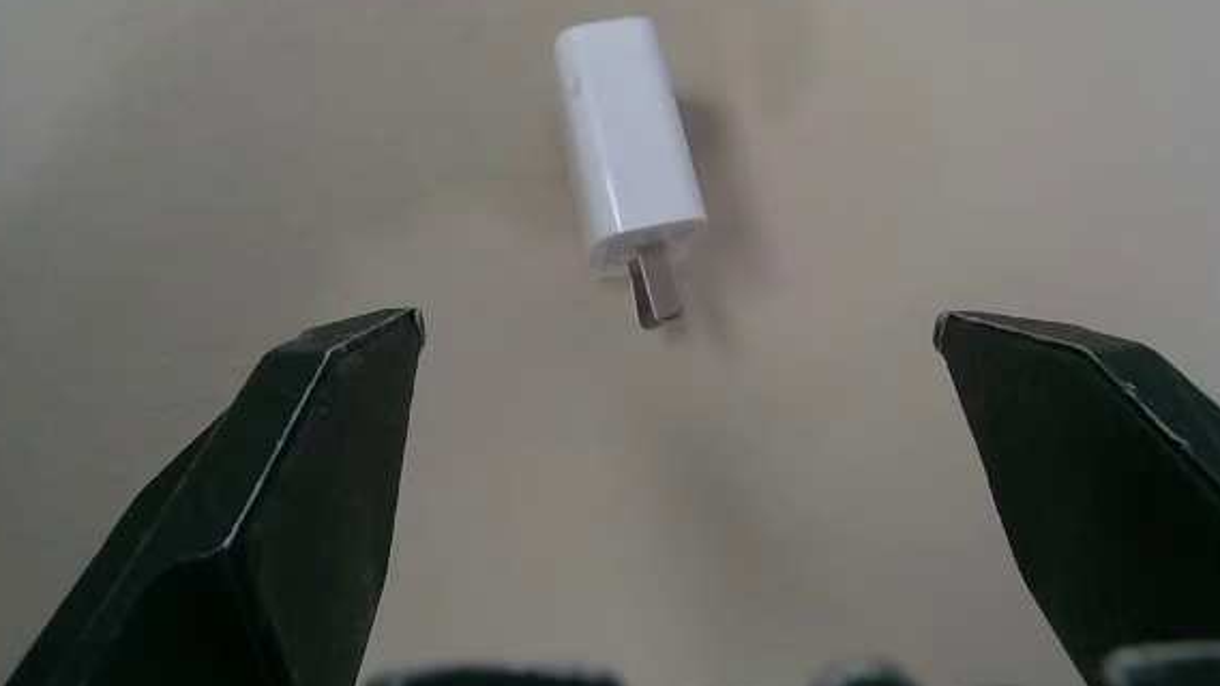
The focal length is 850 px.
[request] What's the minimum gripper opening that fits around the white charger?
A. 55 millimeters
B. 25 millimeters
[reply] B
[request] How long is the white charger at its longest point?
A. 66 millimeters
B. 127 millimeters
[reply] A
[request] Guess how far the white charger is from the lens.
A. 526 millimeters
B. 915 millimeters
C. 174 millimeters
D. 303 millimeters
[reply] C
